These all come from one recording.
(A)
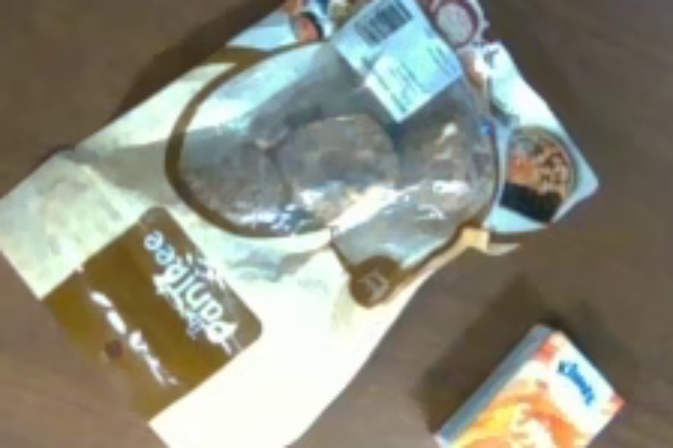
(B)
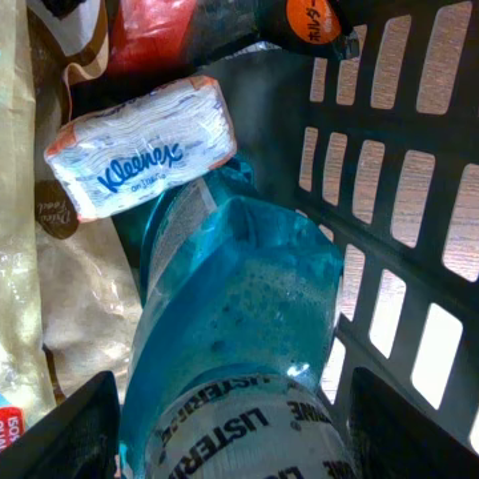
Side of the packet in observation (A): left.
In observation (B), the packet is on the left.
